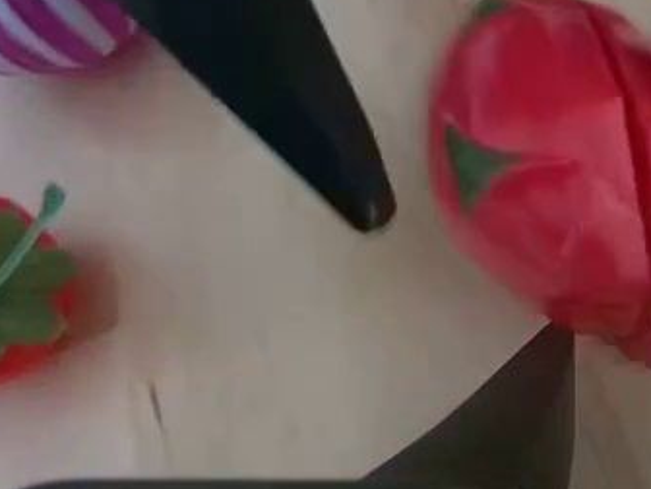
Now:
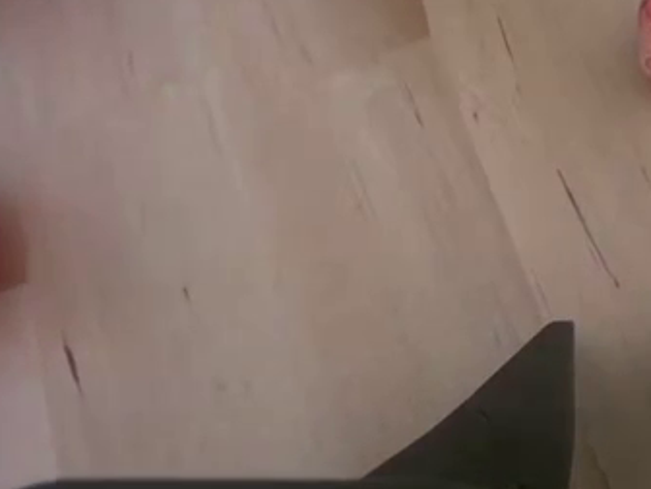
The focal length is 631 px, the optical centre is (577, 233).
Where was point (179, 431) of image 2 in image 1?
[254, 476]
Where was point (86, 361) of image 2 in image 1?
[169, 405]
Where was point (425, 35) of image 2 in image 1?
hidden
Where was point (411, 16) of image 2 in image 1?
hidden
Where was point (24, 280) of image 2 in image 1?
[116, 323]
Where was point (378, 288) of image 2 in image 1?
[444, 343]
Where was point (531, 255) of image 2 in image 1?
hidden
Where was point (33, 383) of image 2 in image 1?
[122, 424]
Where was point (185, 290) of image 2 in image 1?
[262, 339]
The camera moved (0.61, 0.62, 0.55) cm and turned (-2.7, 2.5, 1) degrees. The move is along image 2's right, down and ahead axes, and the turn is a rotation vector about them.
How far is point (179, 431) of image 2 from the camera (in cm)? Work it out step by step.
In image 1: (254, 476)
Lens distortion: small
With the camera's turn undone = (254, 476) rotated by (2.7, -2.5, -1) degrees = (229, 453)
Disparity in x = 229 − 179 = 50 px
Pixels from centre = 229 − 577 = -348 px
Depth = (focal length × move right − pixels from centre × move ahead) ÷ disparity = (631 × 0.61 − (-348) × 0.55) ÷ 50 = (384.91 − (-191.4)) ÷ 50 = 576.31 ÷ 50 = 11.5 cm
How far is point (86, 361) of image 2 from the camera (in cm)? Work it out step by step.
In image 1: (169, 405)
Lens distortion: too large to triangulate
Depth by eye ≈ 11.8 cm
